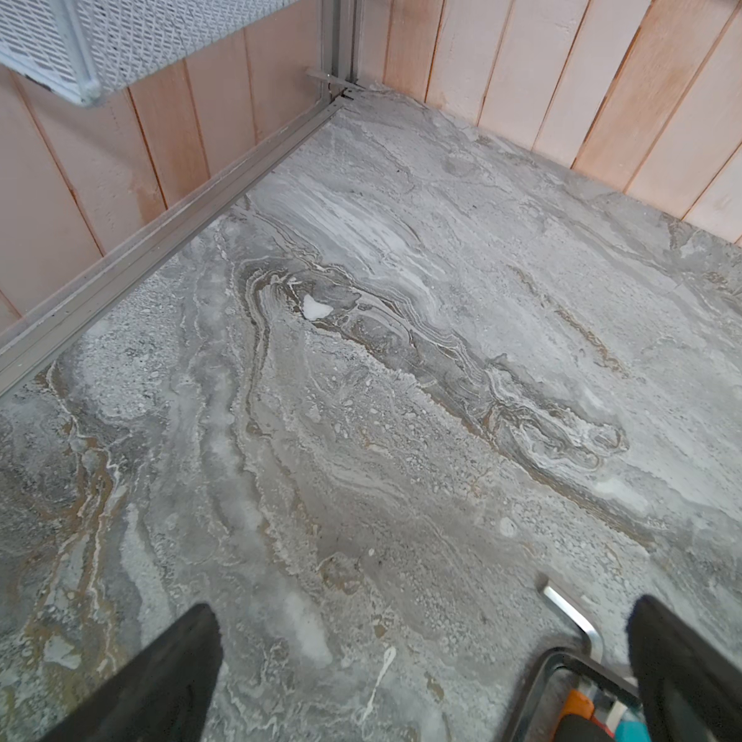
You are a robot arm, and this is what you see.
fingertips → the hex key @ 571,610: 160 millimeters
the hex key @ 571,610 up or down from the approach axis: down
